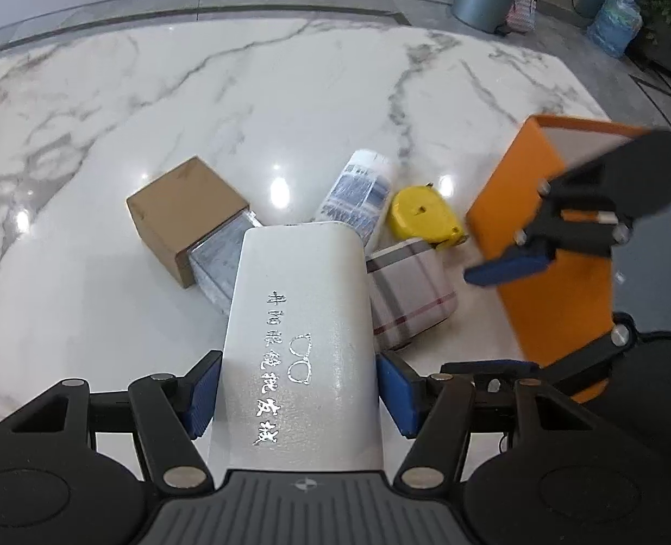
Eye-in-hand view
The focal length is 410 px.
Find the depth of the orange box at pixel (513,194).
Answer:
I'd say 26.1 cm.
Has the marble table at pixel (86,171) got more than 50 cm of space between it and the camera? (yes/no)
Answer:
no
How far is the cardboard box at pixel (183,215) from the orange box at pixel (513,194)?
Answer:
21.8 cm
